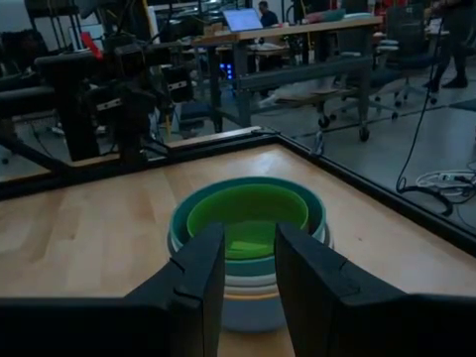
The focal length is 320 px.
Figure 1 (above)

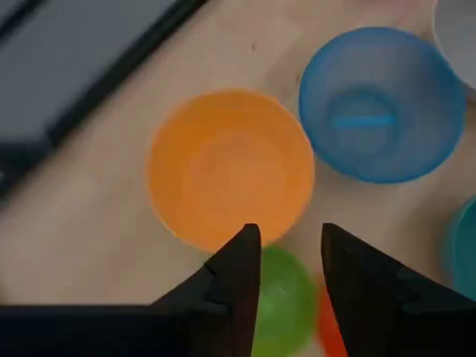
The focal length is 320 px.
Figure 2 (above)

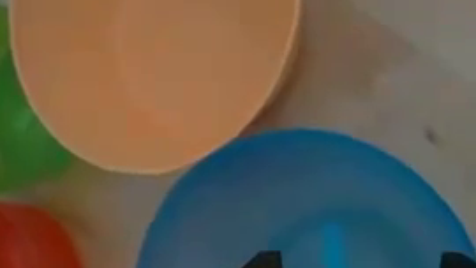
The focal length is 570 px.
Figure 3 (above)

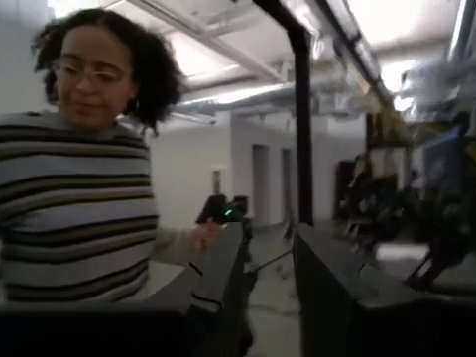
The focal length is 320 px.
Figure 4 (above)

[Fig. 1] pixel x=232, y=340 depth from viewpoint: 12.3 inches
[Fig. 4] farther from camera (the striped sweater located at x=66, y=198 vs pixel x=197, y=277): the striped sweater located at x=66, y=198
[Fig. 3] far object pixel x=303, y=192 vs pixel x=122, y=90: pixel x=122, y=90
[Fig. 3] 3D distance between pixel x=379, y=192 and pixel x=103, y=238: 7.6 inches
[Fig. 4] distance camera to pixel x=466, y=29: 118.1 inches
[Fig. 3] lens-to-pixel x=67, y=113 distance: 12.5 inches
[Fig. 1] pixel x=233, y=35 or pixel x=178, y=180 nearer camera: pixel x=178, y=180
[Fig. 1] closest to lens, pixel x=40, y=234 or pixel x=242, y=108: pixel x=40, y=234
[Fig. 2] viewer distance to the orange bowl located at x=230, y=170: 15.0 inches
